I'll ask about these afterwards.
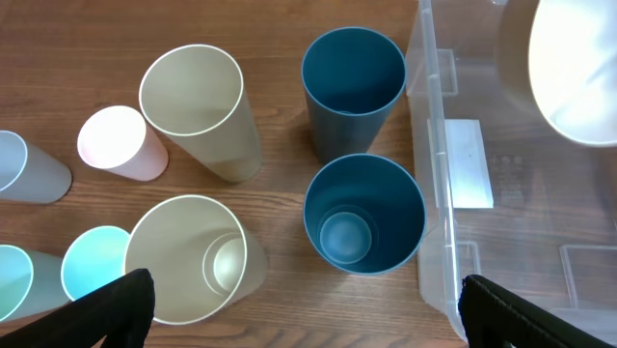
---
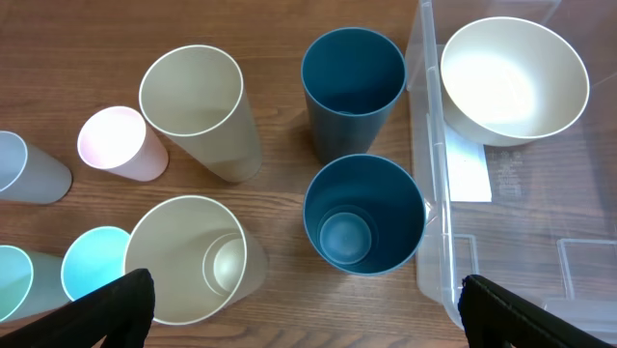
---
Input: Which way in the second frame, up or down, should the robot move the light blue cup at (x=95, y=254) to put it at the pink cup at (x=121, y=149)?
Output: Up.
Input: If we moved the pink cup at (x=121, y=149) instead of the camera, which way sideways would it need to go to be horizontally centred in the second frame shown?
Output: Right.
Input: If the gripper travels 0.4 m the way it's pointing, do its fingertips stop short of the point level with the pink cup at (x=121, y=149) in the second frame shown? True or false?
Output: False.
